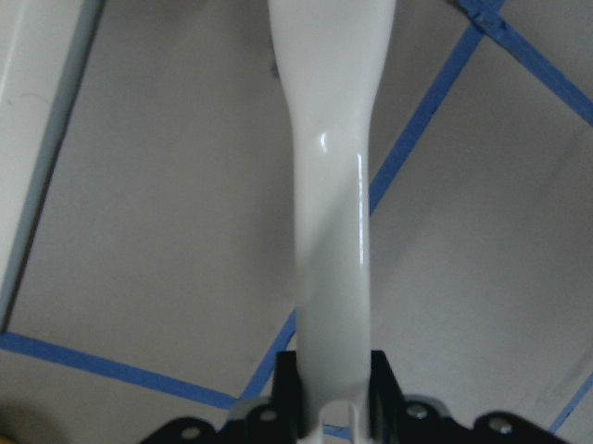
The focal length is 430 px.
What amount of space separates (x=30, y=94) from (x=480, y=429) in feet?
0.620

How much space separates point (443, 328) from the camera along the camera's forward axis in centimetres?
26.3

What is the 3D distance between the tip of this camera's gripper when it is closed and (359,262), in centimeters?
5.7

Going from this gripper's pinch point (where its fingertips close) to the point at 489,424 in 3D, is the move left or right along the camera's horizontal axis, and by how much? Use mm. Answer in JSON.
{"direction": "right", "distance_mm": 36}

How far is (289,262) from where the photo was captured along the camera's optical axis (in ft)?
0.722

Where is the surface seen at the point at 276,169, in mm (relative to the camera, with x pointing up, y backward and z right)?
(23, -201, -12)

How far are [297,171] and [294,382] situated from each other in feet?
0.215

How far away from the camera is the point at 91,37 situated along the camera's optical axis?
0.543 ft

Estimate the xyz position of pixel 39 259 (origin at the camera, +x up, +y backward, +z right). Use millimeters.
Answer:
(-18, -188, -115)

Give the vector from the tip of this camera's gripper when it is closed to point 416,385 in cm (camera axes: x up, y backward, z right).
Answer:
(-4.7, -11.4, 6.2)

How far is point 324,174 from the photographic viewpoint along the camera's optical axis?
125mm

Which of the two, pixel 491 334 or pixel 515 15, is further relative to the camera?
pixel 491 334

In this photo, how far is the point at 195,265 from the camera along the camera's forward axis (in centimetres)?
20.7

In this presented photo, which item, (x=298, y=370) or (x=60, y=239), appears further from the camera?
(x=60, y=239)

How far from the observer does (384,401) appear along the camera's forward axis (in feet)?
0.405

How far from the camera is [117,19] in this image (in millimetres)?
165

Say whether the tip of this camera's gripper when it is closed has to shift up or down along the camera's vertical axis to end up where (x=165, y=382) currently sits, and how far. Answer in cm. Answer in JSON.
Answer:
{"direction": "down", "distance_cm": 2.6}

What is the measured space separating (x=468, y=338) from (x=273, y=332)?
0.420ft

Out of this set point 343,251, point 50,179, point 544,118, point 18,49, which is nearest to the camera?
point 343,251

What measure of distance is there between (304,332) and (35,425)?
17.3 cm

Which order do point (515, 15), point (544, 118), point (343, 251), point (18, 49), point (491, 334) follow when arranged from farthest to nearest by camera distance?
1. point (491, 334)
2. point (544, 118)
3. point (515, 15)
4. point (18, 49)
5. point (343, 251)

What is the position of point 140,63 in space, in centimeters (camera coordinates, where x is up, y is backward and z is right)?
(6.3, -17.2, -6.5)

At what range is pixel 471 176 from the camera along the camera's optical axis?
0.758 ft

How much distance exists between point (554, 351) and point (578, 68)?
0.623ft

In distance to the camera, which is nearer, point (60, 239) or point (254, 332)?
point (60, 239)

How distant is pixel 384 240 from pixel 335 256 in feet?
0.359

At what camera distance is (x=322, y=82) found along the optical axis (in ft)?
0.401
